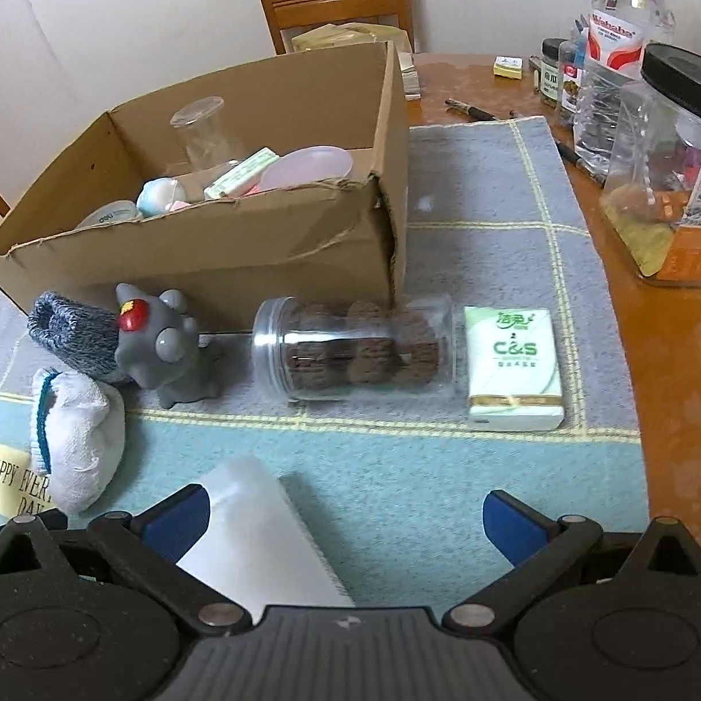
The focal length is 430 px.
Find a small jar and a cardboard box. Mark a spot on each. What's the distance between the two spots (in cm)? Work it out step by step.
Small jar: pixel (309, 349), depth: about 18.9 cm
Cardboard box: pixel (316, 241), depth: about 17.4 cm
Gap across the image: about 4.6 cm
Depth gap = 18.9 - 17.4 = 1.5 cm
Total distance = sqrt(gap across the image^2 + depth gap^2) = sqrt(4.6^2 + 1.5^2) = 4.8 cm
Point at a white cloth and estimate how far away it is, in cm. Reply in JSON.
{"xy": [80, 448], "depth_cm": 18.8}
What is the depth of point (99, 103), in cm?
102.3
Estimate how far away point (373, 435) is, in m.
0.21
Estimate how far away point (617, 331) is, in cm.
21.1
